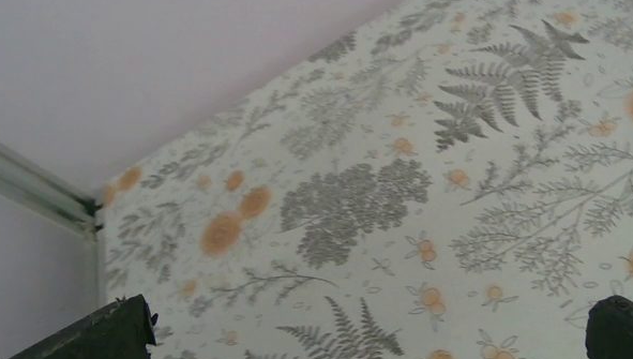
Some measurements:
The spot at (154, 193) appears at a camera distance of 48.9 centimeters.
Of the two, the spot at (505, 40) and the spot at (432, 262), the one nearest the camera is the spot at (432, 262).
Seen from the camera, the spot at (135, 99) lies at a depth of 48.8 centimeters.
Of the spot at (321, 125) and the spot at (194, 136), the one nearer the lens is the spot at (321, 125).
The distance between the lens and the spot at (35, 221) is 49.8 centimeters.
